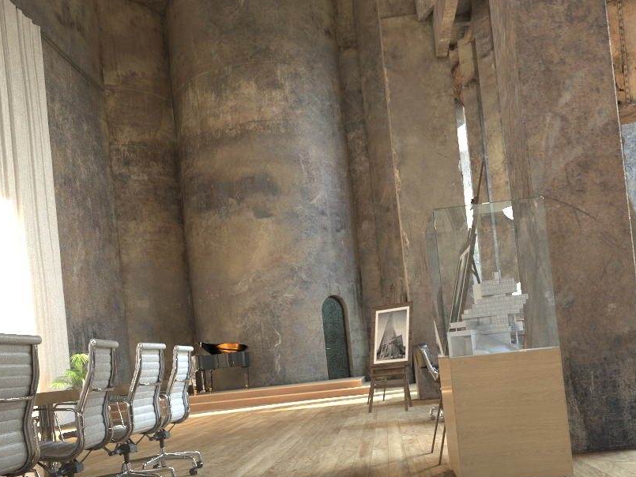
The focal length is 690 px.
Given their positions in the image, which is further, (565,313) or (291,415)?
(291,415)

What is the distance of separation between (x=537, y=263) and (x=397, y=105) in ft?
150

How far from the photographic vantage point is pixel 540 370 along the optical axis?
144 inches

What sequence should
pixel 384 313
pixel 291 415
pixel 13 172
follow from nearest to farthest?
pixel 384 313
pixel 291 415
pixel 13 172

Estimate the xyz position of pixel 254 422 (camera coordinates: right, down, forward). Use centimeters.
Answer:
(-96, 275, 1020)

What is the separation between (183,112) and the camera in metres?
20.4

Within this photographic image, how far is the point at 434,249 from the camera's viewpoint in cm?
2504

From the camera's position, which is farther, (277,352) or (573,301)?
(277,352)

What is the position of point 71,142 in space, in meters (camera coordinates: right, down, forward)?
(-5.88, -2.24, 17.18)

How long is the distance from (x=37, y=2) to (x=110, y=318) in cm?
739

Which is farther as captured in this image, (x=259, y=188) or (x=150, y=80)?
(x=150, y=80)

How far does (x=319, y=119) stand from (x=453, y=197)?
8721mm

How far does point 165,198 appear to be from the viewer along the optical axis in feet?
66.9

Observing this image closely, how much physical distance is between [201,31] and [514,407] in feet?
59.4

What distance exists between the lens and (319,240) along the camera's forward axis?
19.0 m

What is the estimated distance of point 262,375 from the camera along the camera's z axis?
59.2 ft

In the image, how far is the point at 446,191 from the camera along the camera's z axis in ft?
38.9

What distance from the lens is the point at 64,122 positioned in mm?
16962

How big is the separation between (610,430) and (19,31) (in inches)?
568

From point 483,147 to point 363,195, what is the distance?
25.9 ft

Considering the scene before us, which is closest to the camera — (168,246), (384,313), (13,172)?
(384,313)

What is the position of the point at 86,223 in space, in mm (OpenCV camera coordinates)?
(-5648, -353, 17268)

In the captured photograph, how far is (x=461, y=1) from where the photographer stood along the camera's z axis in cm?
1209
